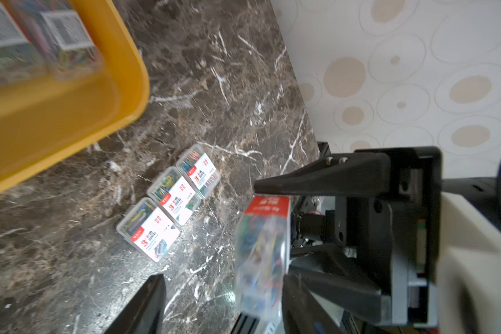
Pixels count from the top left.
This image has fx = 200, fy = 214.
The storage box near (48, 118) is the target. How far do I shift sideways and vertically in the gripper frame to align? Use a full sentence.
To center the storage box near (48, 118) on the tool axis, the gripper moves 179 mm left and 42 mm up.
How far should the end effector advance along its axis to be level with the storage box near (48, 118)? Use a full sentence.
The forward distance from the fingertips along the gripper's pointing direction to the storage box near (48, 118) is 144 mm.
